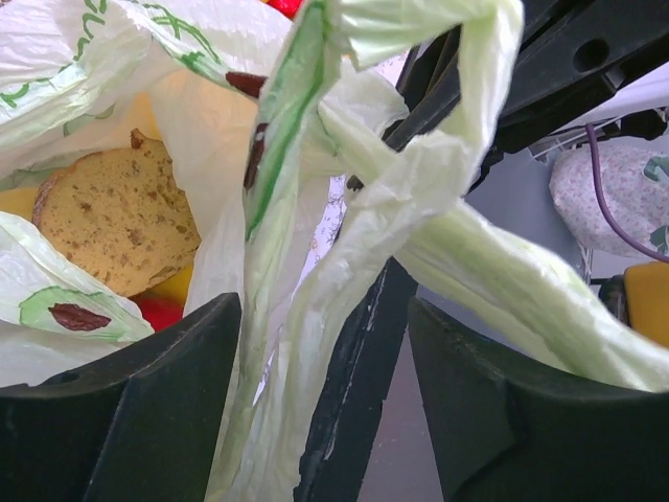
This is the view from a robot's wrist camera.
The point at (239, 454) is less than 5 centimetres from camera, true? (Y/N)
N
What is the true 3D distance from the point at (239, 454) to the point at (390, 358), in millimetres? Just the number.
348
